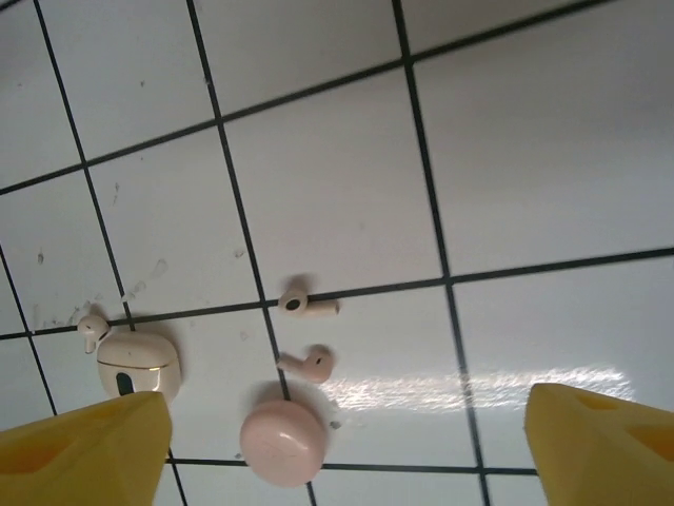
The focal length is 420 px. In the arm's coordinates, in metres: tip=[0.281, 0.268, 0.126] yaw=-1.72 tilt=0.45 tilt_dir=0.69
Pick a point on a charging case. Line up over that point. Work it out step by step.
Charging case: pixel (137, 361)
Where the gripper would land: (425, 290)
Offset right in the image: about -0.163 m
Offset up in the image: about -0.048 m
Image right, in the arm's axes = (cos(yaw), sin(yaw)) = (cos(-1.72), sin(-1.72)) = (-0.149, -0.989)
Image up, in the arm's axes = (-sin(yaw), cos(yaw)) = (0.989, -0.149)
Move = offset right * image right + offset up * image up = -0.163 * (-0.149, -0.989) + (-0.048) * (0.989, -0.149) = (-0.023, 0.168) m
Target = tip + move = (0.281, 0.268) + (-0.023, 0.168) = (0.258, 0.436) m
Distance to move = sqrt((-0.023)^2 + 0.168^2) = 0.170 m
Lined up to begin with (within 0.02 m)? 0.170 >= 0.02, so no
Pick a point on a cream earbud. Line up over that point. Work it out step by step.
Cream earbud: pixel (317, 366)
Where the gripper would land: (425, 290)
Offset right in the image: about -0.055 m
Offset up in the image: about -0.044 m
Image right, in the arm's axes = (cos(yaw), sin(yaw)) = (cos(-1.72), sin(-1.72)) = (-0.149, -0.989)
Image up, in the arm's axes = (-sin(yaw), cos(yaw)) = (0.989, -0.149)
Move = offset right * image right + offset up * image up = -0.055 * (-0.149, -0.989) + (-0.044) * (0.989, -0.149) = (-0.035, 0.061) m
Target = tip + move = (0.281, 0.268) + (-0.035, 0.061) = (0.246, 0.329) m
Distance to move = sqrt((-0.035)^2 + 0.061^2) = 0.070 m
Lined up to begin with (within 0.02 m)? 0.070 >= 0.02, so no
